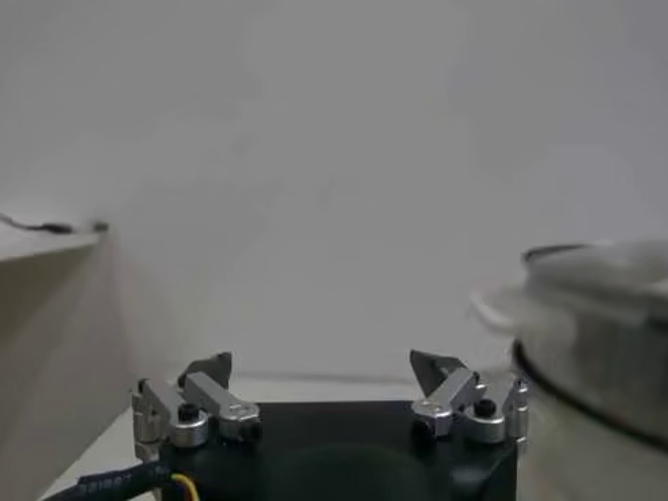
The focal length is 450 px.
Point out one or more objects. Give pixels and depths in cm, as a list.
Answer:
- steamer [636, 294]: 22.5 cm

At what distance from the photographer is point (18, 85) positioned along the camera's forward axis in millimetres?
611

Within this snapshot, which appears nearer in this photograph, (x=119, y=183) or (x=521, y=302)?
(x=521, y=302)

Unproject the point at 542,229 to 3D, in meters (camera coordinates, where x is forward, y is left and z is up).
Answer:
(0.618, -0.276, 0.028)

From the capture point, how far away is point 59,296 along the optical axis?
639 millimetres

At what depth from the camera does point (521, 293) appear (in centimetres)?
30.1

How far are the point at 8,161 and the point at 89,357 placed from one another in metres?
0.315

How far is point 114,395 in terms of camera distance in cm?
65.6

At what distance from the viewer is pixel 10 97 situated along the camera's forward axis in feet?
2.012

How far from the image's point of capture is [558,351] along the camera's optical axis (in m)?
0.274

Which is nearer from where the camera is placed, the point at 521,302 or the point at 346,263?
the point at 521,302

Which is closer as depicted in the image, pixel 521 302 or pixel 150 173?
pixel 521 302

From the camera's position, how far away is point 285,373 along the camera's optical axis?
65.1cm

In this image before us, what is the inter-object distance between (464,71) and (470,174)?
5.19 inches

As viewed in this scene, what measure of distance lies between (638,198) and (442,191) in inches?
9.73

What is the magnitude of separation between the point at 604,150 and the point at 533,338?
434 mm

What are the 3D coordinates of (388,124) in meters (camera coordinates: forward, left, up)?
(0.605, -0.071, 0.168)

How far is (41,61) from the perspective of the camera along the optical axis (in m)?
0.606
